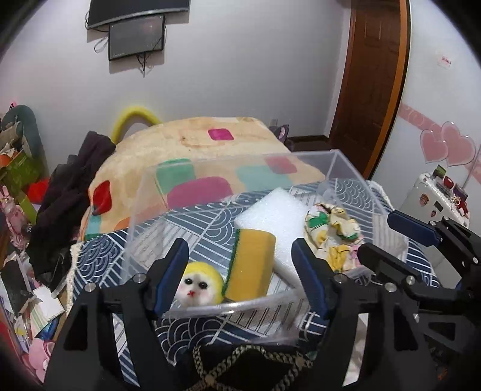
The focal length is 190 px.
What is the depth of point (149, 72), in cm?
98.7
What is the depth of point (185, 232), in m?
0.221
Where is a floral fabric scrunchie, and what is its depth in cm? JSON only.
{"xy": [334, 232], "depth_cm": 17.1}
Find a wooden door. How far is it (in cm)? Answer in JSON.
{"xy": [370, 78], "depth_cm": 127.2}
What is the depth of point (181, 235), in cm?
21.8
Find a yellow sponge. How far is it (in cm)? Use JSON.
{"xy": [251, 266], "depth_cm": 14.1}
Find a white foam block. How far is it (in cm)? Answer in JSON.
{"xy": [277, 213], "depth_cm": 20.3}
